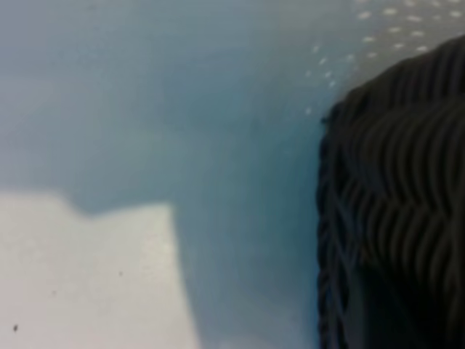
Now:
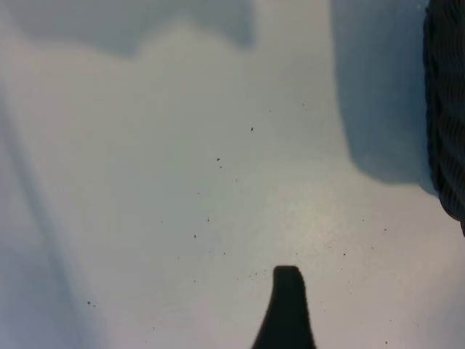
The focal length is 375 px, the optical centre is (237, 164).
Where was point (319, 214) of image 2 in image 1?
out of view
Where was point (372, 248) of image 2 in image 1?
out of view
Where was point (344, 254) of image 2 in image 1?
out of view
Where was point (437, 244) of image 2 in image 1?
out of view
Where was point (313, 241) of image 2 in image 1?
out of view
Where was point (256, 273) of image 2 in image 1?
out of view
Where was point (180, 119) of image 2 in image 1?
out of view
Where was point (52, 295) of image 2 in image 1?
out of view
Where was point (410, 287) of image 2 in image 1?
out of view
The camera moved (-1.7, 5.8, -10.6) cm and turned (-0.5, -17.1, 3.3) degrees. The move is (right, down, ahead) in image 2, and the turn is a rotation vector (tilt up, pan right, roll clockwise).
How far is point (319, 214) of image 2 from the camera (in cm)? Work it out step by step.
In image 1: out of view, so can't triangulate
Depth ~ 22.8 cm
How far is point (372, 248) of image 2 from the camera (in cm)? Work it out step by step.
In image 1: out of view, so can't triangulate
Depth ~ 23.7 cm
